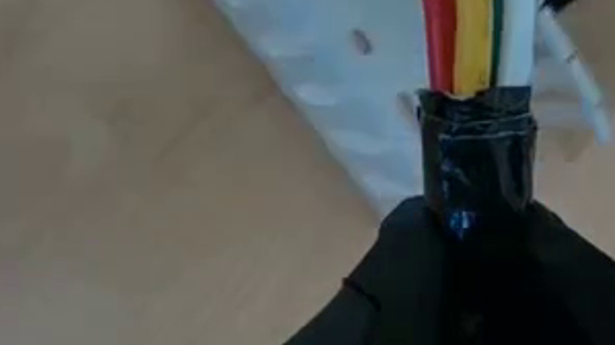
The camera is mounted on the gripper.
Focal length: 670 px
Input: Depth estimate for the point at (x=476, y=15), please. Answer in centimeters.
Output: ~8.2cm.
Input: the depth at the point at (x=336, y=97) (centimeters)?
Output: ~16.2cm.
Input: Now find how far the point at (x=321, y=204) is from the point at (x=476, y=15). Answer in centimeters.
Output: ~9.2cm.
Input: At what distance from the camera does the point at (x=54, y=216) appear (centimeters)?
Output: ~14.8cm.
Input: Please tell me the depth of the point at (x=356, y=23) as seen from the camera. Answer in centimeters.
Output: ~15.9cm.
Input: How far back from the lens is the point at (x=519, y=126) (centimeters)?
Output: ~8.4cm.
